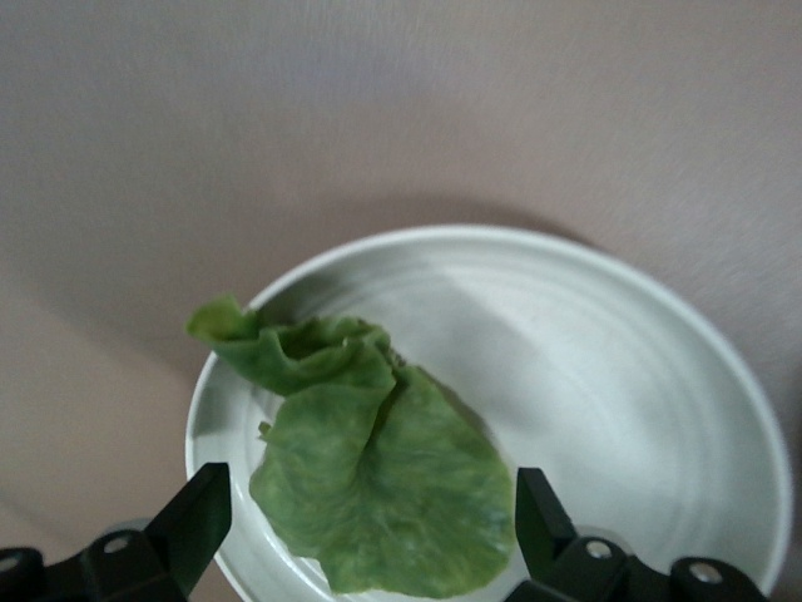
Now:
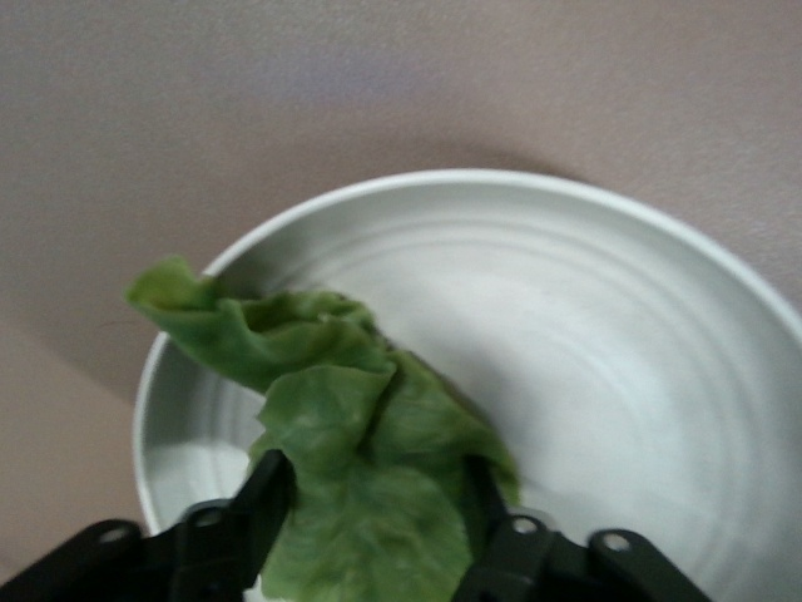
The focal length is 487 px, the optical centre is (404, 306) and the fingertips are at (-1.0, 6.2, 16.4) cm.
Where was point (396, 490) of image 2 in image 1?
[405, 483]
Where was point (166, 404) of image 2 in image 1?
[212, 402]
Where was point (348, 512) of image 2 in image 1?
[359, 499]
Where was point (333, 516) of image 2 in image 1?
[344, 502]
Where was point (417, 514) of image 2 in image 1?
[423, 505]
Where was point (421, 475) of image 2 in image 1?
[426, 473]
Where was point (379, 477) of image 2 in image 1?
[390, 471]
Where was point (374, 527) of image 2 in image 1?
[385, 513]
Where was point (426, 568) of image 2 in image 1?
[429, 551]
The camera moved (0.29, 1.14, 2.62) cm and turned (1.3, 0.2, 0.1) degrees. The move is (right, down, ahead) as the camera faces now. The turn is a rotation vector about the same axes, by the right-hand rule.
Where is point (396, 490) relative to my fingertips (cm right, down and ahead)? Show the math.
Same point in image 1: (405, 483)
Lens distortion: small
Corrected for the turn = (405, 483) rotated by (-1.3, -0.2, -0.1) degrees = (404, 496)
Parallax in x = 404 - 396 = 8 px, too small to triangulate
Estimated depth ≈ 14.8 cm
Right of the camera = (x - centre x) * depth / focal length = (396 - 404) * 14.8 / 487 = -0.2 cm
Down from the camera = (y - centre y) * depth / focal length = (490 - 306) * 14.8 / 487 = 5.6 cm
From the fingertips = (right, down, depth) - fingertips = (-0.2, 5.6, 14.8) - (-1.0, 6.2, 16.4) = (0.8, -0.6, -1.6) cm
Would the fingertips close on that exact spot? yes
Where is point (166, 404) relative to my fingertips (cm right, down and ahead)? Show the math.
Same point in image 1: (212, 402)
Lens distortion: small
Corrected for the turn = (212, 402) rotated by (-1.3, -0.2, -0.1) degrees = (209, 414)
Parallax in x = 209 - 166 = 43 px
Pixels from centre = 209 - 404 = -195 px
Depth = (focal length * move right - pixels from centre * move ahead) / parallax = (487 * 0.29 - (-195) * 2.62) / 43 = (141.23 - (-510.9)) / 43 = 652.13 / 43 = 15.2 cm
Right of the camera = (x - centre x) * depth / focal length = (166 - 404) * 15.2 / 487 = -7.4 cm
Down from the camera = (y - centre y) * depth / focal length = (404 - 306) * 15.2 / 487 = 3.1 cm
From the fingertips = (right, down, depth) - fingertips = (-7.4, 3.1, 15.2) - (-1.0, 6.2, 16.4) = (-6.4, -3.1, -1.2) cm
Would the fingertips close on that exact spot? no
